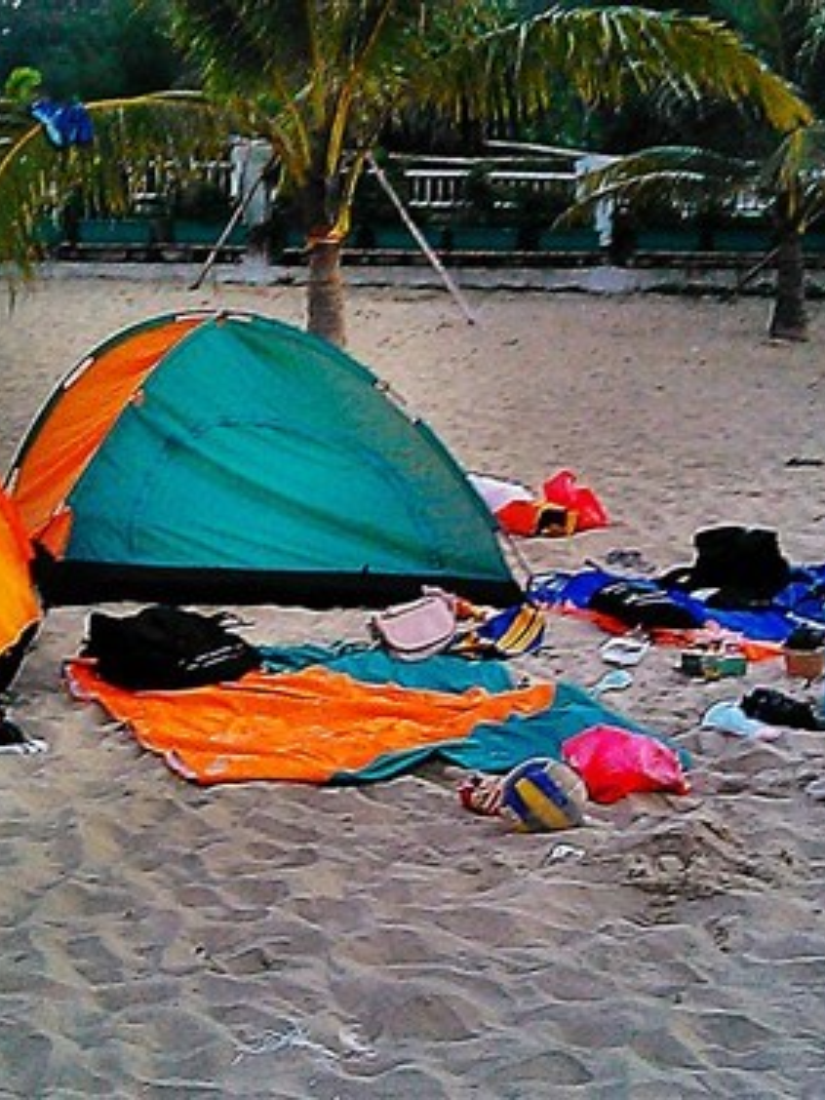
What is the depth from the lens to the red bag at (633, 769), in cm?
506.6
